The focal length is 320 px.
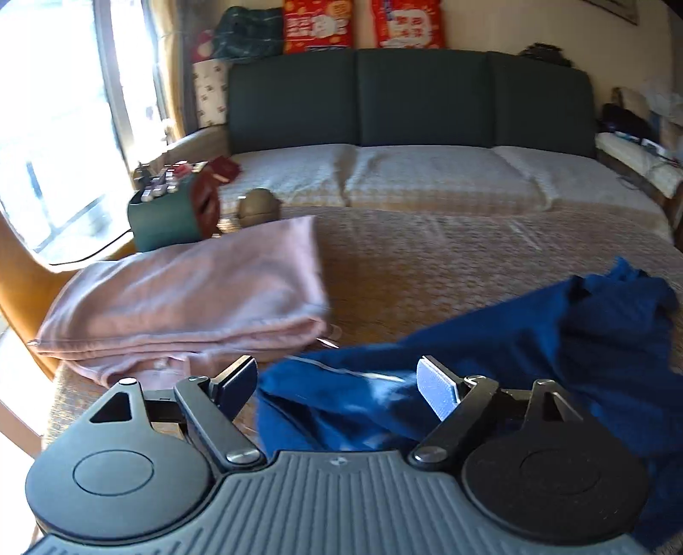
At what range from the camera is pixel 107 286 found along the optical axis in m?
0.396

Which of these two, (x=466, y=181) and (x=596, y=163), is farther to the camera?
(x=596, y=163)

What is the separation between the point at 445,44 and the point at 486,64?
22.5 centimetres

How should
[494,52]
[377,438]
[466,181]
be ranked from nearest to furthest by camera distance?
[377,438], [466,181], [494,52]

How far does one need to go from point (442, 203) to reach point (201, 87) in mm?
1176

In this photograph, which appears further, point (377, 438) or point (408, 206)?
point (408, 206)

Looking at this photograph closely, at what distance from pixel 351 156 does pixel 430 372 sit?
1.116 meters

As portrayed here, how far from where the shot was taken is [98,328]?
0.363 metres

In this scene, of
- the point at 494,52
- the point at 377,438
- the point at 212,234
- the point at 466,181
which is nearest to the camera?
the point at 377,438

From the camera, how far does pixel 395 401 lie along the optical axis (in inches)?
8.18

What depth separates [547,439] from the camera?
0.177 ft

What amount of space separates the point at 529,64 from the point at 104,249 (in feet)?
5.885

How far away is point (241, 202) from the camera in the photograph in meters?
0.548

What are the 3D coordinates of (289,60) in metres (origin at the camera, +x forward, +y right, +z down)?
(1.157, -0.216, -1.001)

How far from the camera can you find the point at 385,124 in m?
1.229

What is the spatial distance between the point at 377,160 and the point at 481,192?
406mm

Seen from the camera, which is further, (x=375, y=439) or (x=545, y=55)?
(x=545, y=55)

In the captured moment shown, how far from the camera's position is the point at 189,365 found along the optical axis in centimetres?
31.7

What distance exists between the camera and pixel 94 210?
0.925m

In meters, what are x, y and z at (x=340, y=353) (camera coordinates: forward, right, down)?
(0.269, 0.002, 0.058)

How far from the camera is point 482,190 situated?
0.802 meters

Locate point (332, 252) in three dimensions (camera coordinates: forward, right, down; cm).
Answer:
(51.8, -1.0, -5.3)

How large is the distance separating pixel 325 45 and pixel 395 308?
4.428 ft
